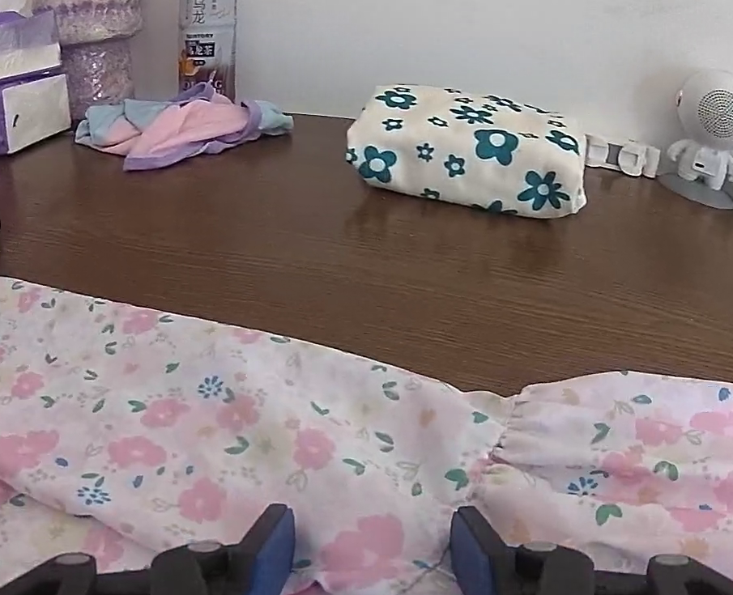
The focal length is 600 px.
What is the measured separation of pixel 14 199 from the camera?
40.4 cm

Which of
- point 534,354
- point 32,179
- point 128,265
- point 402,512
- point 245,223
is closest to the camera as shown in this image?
point 402,512

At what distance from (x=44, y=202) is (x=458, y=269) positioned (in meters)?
0.30

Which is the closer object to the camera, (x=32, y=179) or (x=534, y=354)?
(x=534, y=354)

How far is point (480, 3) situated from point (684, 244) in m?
0.33

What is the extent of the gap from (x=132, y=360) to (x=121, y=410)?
2.3 cm

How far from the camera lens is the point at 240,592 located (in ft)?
0.28

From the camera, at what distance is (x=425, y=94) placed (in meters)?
0.46

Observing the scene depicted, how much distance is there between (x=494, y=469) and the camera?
15.1 cm

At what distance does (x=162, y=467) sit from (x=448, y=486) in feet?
0.26

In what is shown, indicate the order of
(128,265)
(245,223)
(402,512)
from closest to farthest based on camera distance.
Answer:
1. (402,512)
2. (128,265)
3. (245,223)

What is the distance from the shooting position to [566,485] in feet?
0.47

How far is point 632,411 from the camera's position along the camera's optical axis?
0.16 metres

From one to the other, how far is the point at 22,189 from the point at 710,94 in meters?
0.60

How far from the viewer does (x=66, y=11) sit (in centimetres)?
54.8

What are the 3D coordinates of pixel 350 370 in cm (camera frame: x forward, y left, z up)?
(19.0, 0.5, -2.3)

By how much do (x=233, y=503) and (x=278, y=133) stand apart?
45.7cm

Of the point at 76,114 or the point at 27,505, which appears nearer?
the point at 27,505

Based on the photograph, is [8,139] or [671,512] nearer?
[671,512]

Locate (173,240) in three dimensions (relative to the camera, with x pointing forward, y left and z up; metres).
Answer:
(0.341, 0.112, 0.035)

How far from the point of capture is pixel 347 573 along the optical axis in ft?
0.42

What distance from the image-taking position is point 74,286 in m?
0.29

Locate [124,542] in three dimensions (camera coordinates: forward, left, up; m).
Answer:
(0.138, 0.063, -0.062)
